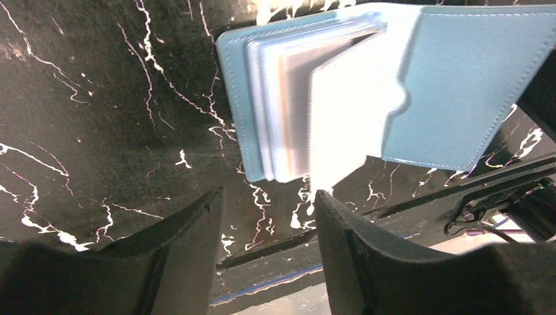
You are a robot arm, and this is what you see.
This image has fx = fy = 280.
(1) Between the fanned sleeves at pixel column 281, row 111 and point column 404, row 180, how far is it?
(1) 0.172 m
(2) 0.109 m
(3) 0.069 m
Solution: (1) 0.172 m
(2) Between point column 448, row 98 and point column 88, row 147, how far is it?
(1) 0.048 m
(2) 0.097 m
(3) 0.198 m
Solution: (3) 0.198 m
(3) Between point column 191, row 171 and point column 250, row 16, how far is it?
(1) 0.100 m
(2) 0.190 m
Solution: (1) 0.100 m
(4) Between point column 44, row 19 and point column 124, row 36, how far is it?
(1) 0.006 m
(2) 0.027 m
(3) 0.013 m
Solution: (2) 0.027 m
